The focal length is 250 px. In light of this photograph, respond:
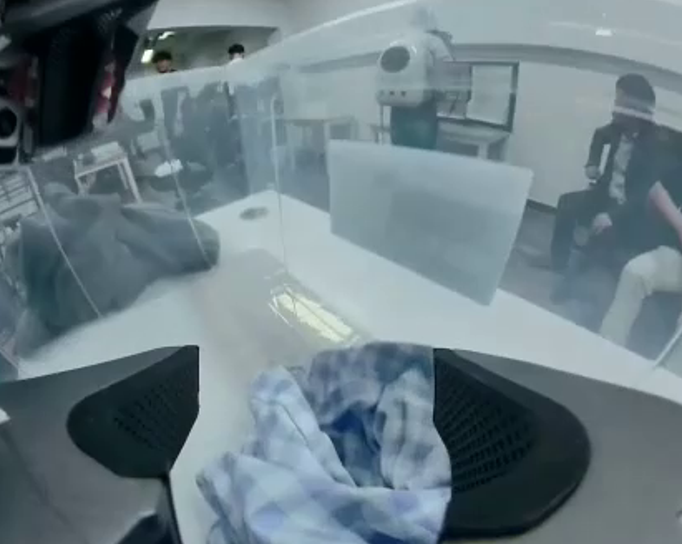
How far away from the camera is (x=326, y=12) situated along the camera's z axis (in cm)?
214.4

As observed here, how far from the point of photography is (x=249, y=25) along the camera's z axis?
7.356 ft

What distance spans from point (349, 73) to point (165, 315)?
383 mm

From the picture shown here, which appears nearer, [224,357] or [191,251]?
[224,357]

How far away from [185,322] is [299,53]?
0.362 m

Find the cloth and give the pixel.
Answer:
(336,493)

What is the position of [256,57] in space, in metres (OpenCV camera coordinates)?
(-0.097, -0.257, 0.222)

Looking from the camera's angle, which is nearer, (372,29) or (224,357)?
(372,29)

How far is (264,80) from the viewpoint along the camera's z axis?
0.790ft

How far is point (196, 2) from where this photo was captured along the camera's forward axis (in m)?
1.650

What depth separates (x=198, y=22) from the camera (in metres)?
1.820

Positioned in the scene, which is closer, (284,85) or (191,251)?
(284,85)

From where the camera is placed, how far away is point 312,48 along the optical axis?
18.1cm

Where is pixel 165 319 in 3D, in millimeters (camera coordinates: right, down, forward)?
(-246, 76, 309)

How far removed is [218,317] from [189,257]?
0.423ft

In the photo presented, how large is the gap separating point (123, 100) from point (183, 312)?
11.66 inches

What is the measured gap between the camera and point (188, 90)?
0.233 metres

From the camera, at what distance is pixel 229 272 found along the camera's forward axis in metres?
0.388
